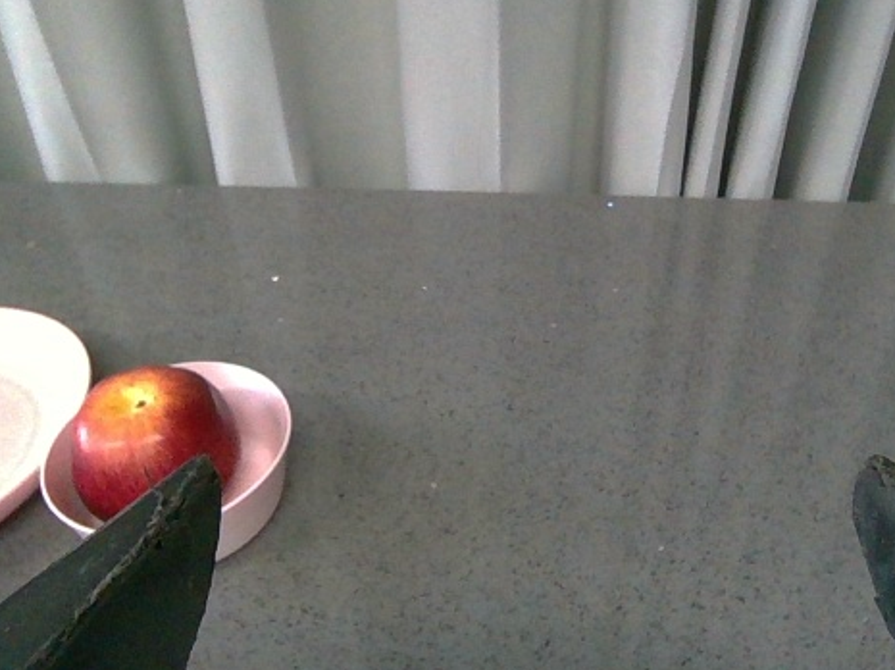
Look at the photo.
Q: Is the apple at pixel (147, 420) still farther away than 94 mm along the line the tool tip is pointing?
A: Yes
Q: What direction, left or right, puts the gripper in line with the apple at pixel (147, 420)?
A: left
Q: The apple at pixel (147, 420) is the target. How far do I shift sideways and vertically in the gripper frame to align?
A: Left: 160 mm / down: 153 mm
